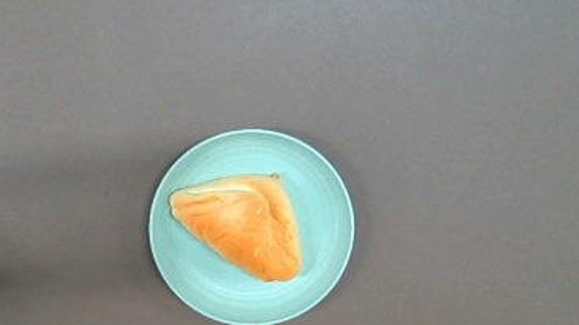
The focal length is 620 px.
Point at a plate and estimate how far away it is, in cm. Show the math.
Pixel: (211, 284)
Endpoints: (150, 227), (353, 227)
Size in pixels = 353 - 150 = 203 px
Physical size ≈ 20.0 cm
Depth = focal length × physical size / size in pixels = 620 × 20.0 / 203 = 61.1 cm
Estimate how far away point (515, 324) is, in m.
0.644
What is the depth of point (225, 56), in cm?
58.9
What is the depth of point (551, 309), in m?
0.641
